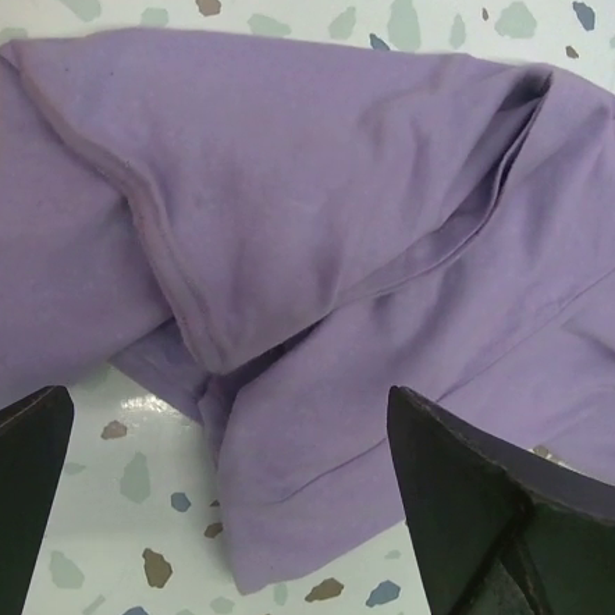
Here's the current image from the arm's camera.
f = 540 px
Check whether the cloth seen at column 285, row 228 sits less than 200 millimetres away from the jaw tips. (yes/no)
yes

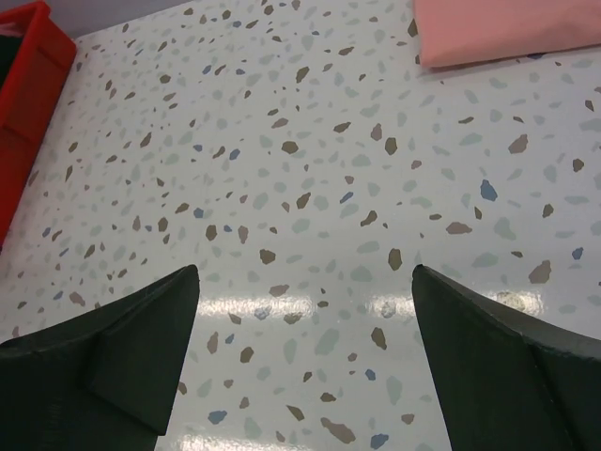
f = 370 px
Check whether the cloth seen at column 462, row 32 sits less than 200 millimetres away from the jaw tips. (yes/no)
no

